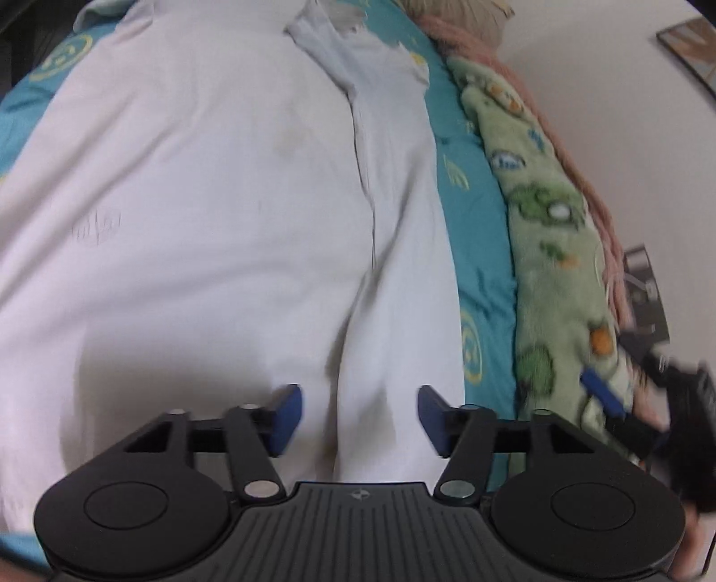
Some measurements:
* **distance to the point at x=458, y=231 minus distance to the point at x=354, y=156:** 17.4 centimeters
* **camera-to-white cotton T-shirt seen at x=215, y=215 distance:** 18.3 centimeters
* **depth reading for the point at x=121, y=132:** 14.6 centimeters
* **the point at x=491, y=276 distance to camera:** 45.4 centimeters
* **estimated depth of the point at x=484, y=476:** 6.4 centimeters
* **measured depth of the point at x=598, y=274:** 48.8 centimeters
